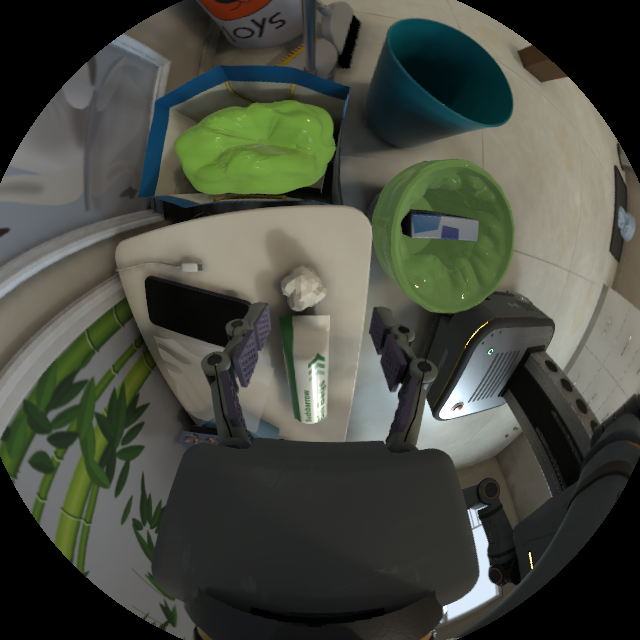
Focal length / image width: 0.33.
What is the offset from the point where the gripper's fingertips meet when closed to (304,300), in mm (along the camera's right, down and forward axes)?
(-15, -23, 52)

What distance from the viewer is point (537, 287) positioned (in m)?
0.562

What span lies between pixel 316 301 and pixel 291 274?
0.119 ft

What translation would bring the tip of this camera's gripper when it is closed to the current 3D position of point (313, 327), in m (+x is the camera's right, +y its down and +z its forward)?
(-0.007, 0.003, 0.077)

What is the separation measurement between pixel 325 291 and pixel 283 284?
1.62 inches

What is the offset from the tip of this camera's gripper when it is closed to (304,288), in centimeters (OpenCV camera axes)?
(-1.4, -3.4, 4.8)

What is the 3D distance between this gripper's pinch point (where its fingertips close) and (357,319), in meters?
0.109

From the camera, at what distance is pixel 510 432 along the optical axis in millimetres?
1419

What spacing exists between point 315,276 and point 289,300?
0.035m

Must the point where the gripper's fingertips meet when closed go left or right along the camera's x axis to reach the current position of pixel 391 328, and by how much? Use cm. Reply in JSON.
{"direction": "right", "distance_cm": 4.4}

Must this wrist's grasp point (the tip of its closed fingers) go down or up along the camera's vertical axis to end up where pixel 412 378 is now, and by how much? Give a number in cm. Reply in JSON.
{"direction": "down", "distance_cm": 2.1}

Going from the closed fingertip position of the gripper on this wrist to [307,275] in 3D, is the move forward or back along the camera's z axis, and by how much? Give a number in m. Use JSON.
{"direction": "forward", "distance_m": 0.049}

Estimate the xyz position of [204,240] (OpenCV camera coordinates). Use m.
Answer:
(-0.123, -0.085, 0.189)

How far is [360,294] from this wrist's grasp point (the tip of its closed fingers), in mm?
100

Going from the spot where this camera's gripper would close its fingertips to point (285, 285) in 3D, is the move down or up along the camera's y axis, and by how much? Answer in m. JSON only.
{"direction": "up", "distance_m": 0.037}

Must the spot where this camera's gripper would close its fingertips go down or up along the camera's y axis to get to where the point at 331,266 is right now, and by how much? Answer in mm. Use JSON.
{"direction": "up", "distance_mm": 59}

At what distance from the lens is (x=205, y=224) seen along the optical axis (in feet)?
0.592

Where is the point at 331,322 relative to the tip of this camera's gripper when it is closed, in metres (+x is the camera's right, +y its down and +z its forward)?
(0.013, -0.002, 0.102)

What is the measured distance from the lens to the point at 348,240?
193mm

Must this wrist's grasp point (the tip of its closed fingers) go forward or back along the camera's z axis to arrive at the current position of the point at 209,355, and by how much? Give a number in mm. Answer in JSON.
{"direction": "back", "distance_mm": 48}
